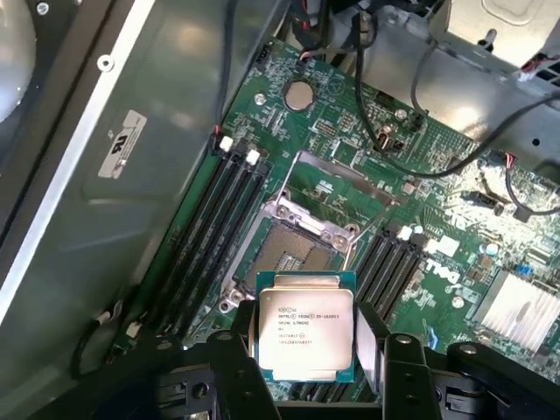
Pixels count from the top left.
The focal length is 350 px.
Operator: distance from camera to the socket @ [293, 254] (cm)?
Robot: Depth: 25 centimetres.
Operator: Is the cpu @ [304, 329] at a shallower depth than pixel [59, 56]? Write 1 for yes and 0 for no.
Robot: 0
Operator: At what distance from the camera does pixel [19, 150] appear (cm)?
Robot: Its depth is about 10 centimetres.
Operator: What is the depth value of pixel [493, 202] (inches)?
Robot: It's 9 inches away.
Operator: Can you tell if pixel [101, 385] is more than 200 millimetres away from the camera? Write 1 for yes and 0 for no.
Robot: 0
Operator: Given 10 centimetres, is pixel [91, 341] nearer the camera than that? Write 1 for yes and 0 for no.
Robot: 0
